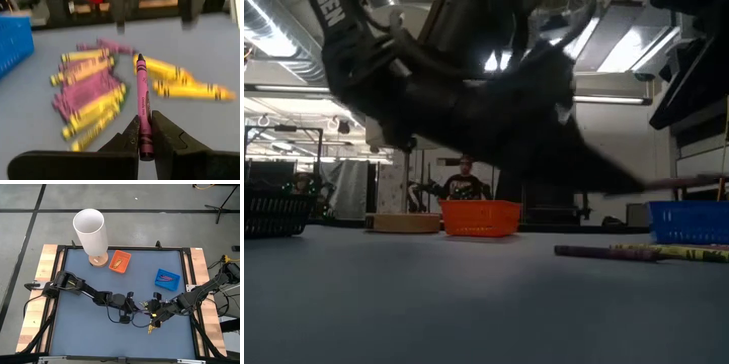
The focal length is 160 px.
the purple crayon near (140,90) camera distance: 12 centimetres
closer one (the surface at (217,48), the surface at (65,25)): The surface at (217,48)
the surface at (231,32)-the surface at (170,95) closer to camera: The surface at (170,95)
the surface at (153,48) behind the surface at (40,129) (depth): 11 centimetres
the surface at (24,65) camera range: 27 centimetres
